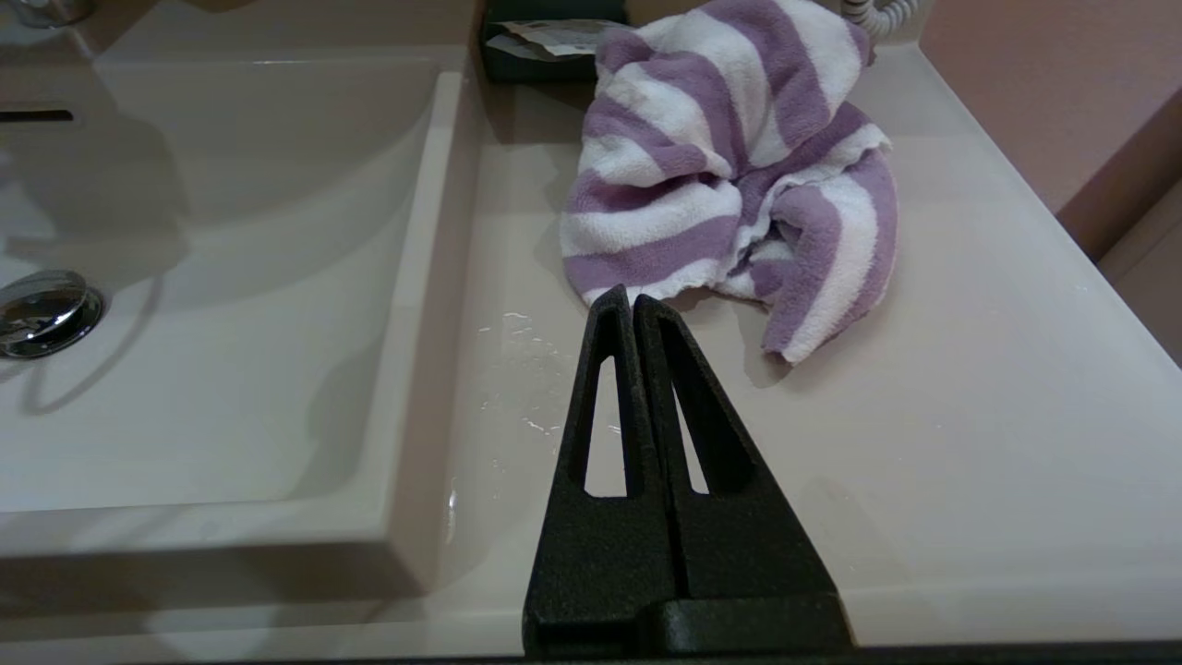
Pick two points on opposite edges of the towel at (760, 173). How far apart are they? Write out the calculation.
Physical size ≈ 16.7 cm
Endpoints: (581, 136), (897, 202)
Size in the image = √((897 − 581)² + (202 − 136)²) = 323 px
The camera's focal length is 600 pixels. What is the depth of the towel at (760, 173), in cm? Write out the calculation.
Depth = focal length × physical size / size in the image = 600 × 16.7 / 323 = 31.0 cm
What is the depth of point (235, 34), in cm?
40.2
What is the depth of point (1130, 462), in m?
0.254
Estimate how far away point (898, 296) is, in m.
0.317
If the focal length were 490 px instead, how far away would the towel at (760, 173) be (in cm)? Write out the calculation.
Depth = focal length × physical size / size in the image = 490 × 16.7 / 323 = 25.3 cm
